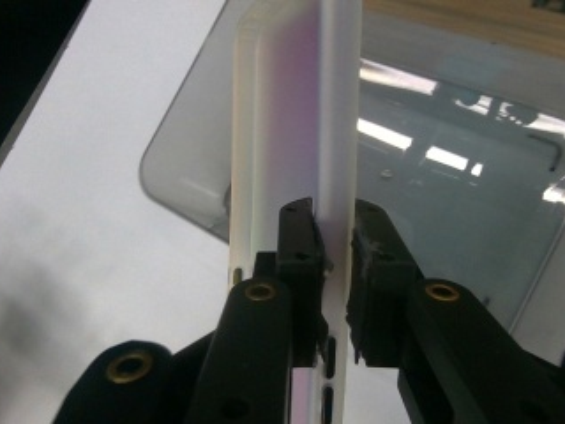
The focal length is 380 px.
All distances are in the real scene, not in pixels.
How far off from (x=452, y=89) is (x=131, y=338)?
0.316 metres

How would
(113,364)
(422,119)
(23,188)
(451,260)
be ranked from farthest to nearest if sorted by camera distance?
1. (23,188)
2. (422,119)
3. (451,260)
4. (113,364)

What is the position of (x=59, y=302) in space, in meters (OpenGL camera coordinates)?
(-0.204, -0.083, -0.351)

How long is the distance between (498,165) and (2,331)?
45.1 cm

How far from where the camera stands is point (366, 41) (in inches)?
11.63

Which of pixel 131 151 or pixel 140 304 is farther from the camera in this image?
pixel 131 151

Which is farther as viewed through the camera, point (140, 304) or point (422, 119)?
point (140, 304)

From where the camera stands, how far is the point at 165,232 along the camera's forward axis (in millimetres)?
327

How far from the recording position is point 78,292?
0.346 meters

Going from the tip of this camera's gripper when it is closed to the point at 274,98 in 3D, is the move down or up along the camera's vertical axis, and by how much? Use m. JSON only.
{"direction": "up", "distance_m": 0.060}

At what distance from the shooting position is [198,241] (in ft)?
1.031

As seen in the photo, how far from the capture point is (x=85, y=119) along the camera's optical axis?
0.382 metres

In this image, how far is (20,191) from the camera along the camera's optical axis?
15.51 inches

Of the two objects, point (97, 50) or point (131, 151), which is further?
point (97, 50)

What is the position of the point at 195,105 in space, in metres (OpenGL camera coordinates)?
(-0.055, 0.067, -0.240)

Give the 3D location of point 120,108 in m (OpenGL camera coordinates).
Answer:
(-0.155, 0.099, -0.369)

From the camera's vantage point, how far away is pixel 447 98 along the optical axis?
10.53 inches

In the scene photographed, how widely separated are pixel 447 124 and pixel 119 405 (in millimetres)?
268

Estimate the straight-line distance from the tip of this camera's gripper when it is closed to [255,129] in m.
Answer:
0.084

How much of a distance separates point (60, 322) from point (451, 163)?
0.353 m

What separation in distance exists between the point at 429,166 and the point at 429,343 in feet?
0.728

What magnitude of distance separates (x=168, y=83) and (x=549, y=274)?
0.335 meters

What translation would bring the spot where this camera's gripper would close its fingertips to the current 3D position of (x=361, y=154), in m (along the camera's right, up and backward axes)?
(0.047, 0.051, -0.169)

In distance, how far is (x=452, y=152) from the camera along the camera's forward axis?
10.23 inches

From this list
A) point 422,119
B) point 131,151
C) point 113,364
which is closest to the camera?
point 113,364

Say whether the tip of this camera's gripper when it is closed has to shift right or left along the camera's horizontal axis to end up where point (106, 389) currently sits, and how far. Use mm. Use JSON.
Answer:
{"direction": "left", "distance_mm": 36}

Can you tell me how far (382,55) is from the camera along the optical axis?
289 millimetres
